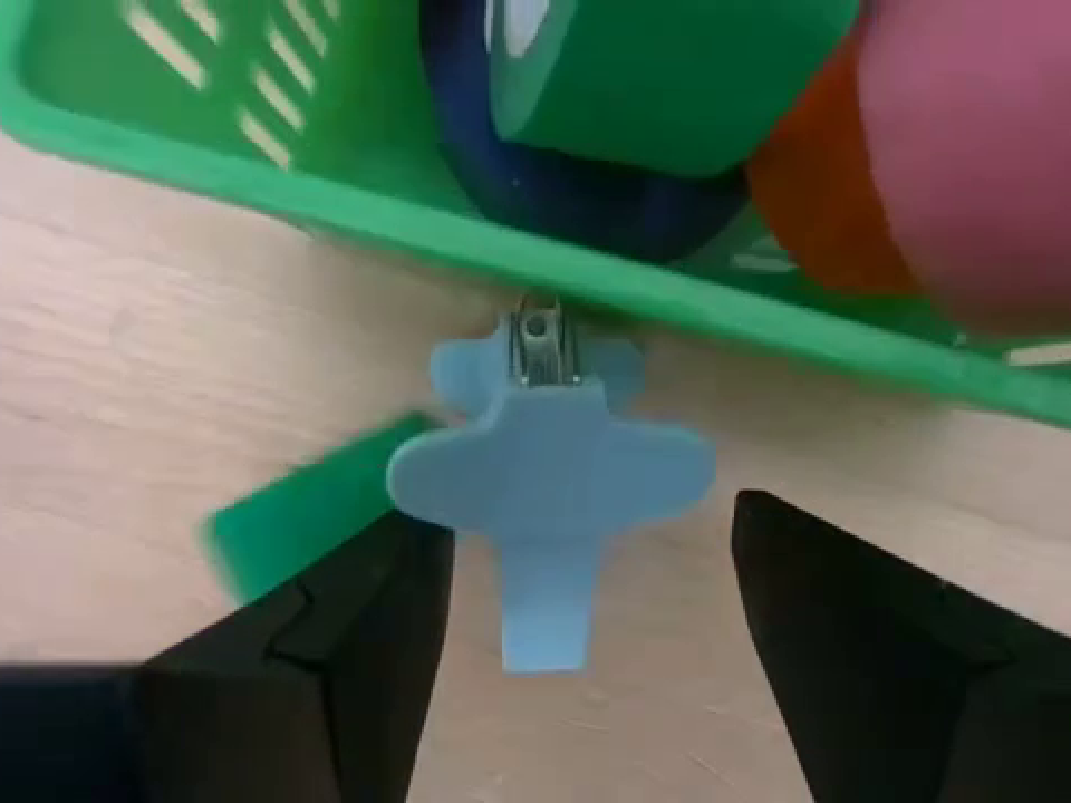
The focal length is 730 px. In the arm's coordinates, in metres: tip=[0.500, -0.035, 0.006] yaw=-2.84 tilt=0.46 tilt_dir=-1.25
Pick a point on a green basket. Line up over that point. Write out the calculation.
Green basket: pixel (242, 99)
Where the gripper would land: (604, 524)
Gap right in the picture ≈ -0.053 m
Gap up in the picture ≈ 0.061 m
Picture right, in the arm's axes = (cos(yaw), sin(yaw)) = (cos(-2.84), sin(-2.84)) = (-0.955, -0.297)
Picture up, in the arm's axes = (-sin(yaw), cos(yaw)) = (0.297, -0.955)
Move = gap right × picture right + gap up × picture up = -0.053 × (-0.955, -0.297) + 0.061 × (0.297, -0.955) = (0.069, -0.043) m
New position = tip + move = (0.500, -0.035) + (0.069, -0.043) = (0.569, -0.078) m
Length of the move = √(0.069² + (-0.043)²) = 0.081 m
Lined up before moving (within 0.02 m)? 0.081 ≥ 0.02, so no
